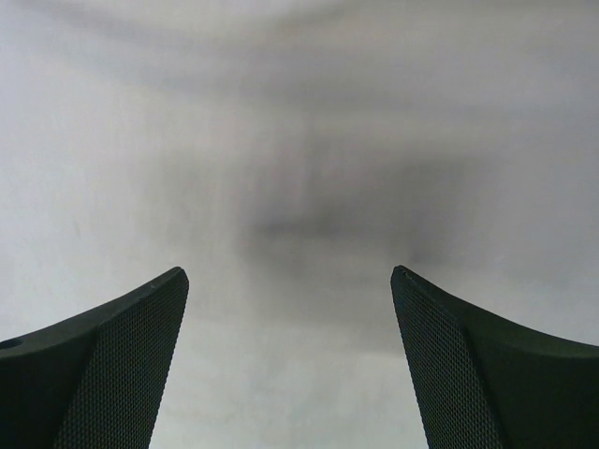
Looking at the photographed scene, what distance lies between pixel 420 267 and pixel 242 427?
0.161 metres

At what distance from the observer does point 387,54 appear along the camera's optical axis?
0.435 feet

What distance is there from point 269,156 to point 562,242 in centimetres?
12.4

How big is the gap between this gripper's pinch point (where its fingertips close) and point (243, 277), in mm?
46

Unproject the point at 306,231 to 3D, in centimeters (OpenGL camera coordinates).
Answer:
(0.2, -0.2, -16.8)

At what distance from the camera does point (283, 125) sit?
0.152 metres

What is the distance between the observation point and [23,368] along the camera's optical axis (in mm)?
63

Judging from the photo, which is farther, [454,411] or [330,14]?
[330,14]

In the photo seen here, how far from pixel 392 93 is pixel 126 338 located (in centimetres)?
12.1

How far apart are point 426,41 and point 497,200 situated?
6.6 centimetres

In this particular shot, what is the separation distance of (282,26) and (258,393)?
0.194 meters

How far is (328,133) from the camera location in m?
0.149

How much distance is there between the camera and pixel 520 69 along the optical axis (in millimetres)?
124

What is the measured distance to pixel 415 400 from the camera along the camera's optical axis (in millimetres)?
192

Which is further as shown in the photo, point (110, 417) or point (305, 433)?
point (305, 433)

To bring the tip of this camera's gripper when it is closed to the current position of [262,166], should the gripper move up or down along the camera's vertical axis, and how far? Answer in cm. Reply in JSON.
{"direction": "up", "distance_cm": 4.6}

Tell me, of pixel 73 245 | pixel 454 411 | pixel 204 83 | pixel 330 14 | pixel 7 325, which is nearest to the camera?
pixel 454 411

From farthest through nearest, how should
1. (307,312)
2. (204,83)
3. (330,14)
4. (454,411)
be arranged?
(307,312) → (204,83) → (330,14) → (454,411)

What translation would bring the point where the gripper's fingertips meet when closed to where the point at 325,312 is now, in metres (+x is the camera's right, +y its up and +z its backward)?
(0.018, -0.024, -0.035)

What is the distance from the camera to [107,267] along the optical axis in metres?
0.208

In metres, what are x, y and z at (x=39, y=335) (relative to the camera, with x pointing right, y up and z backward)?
(-0.060, -0.025, -0.083)

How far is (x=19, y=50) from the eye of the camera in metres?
0.168

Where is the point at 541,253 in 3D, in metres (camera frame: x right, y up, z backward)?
(0.097, -0.011, -0.147)

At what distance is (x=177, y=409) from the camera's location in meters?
0.245

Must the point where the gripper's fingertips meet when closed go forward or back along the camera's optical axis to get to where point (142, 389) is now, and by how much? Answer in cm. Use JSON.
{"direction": "back", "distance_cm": 4.1}

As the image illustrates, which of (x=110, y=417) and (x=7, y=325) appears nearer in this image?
(x=110, y=417)

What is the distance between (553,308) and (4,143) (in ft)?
0.912
